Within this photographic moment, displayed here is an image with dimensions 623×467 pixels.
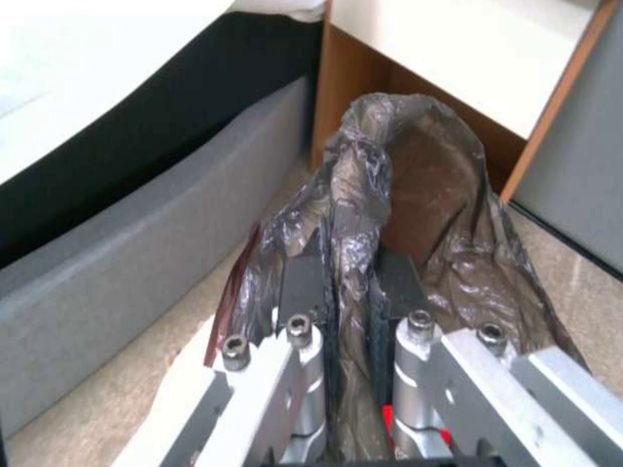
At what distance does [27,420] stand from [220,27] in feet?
1.571

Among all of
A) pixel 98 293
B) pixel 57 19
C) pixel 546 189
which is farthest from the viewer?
pixel 546 189

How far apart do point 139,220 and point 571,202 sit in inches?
36.47

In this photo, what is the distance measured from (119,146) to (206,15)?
0.546 ft

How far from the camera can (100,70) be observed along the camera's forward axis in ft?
1.105

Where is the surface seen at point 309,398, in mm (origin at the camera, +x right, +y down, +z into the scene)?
(0, 36, 95)

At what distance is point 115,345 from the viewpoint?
49.9cm

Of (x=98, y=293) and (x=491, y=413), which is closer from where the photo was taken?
(x=491, y=413)

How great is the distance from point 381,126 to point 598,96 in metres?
0.798

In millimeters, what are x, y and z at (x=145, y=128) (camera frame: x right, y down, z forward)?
(-219, -104, 438)

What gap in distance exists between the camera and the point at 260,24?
1.738 ft

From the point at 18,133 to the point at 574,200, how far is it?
1.024 meters

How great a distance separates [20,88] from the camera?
305 millimetres

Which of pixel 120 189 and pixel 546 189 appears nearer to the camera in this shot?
pixel 120 189

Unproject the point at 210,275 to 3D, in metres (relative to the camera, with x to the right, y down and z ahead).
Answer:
(-0.190, 0.059, 0.624)

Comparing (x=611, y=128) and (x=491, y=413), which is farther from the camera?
(x=611, y=128)

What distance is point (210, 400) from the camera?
0.083m

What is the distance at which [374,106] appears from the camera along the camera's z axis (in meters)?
0.145

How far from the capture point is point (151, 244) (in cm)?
47.4

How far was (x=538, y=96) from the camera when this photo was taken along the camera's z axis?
454mm

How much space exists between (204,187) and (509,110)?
0.468 m

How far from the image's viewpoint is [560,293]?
2.403 ft

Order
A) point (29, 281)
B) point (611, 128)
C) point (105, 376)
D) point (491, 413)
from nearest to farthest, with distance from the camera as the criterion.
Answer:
point (491, 413) → point (29, 281) → point (105, 376) → point (611, 128)
